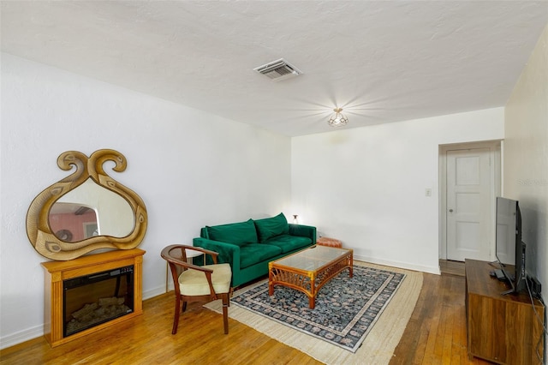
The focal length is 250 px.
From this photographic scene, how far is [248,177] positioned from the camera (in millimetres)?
4582

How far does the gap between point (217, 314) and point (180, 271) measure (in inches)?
31.4

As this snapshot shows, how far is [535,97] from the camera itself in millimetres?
2074

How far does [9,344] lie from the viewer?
7.04 feet

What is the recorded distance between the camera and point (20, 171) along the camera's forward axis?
7.29ft

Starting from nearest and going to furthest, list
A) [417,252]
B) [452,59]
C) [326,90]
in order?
1. [452,59]
2. [326,90]
3. [417,252]

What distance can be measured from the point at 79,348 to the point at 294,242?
116 inches

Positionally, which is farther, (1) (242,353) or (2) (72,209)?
(2) (72,209)

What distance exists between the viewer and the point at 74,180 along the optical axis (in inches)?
97.3

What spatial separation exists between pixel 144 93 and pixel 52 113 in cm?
96

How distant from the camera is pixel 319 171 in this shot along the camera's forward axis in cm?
524

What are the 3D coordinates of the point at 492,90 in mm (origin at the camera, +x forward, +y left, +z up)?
(2902, -2566, 1080)

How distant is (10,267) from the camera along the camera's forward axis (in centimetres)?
218

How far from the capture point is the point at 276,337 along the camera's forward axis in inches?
89.9

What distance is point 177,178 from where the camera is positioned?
3.42 meters

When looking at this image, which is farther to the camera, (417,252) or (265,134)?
(265,134)

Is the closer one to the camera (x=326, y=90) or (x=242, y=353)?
(x=242, y=353)

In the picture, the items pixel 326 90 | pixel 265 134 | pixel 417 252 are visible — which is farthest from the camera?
pixel 265 134

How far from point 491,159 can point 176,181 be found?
5074mm

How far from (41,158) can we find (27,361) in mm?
1701

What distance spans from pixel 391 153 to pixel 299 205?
2176 mm

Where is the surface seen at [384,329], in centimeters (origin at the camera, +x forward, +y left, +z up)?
(241, -107, -143)

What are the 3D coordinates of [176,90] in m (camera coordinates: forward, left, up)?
(2.96, 1.16, 1.10)
